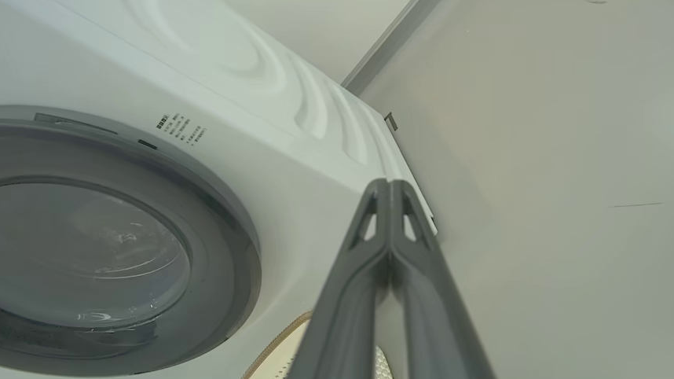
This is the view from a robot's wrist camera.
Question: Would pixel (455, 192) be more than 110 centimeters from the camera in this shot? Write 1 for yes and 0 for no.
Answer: 0

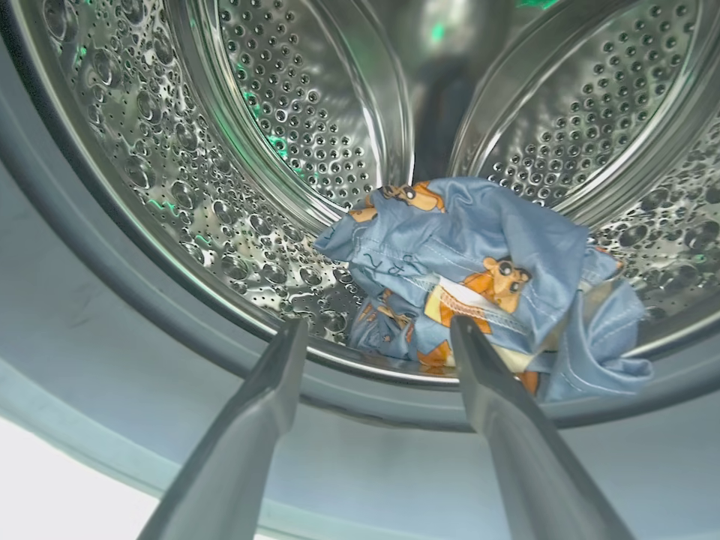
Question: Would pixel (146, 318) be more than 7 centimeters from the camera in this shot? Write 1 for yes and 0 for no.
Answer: 1

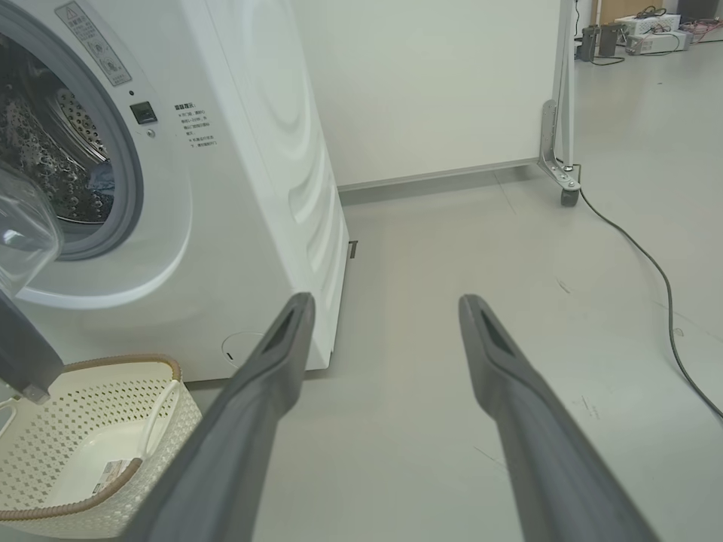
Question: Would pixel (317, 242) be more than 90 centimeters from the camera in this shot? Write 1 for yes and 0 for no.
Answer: 0

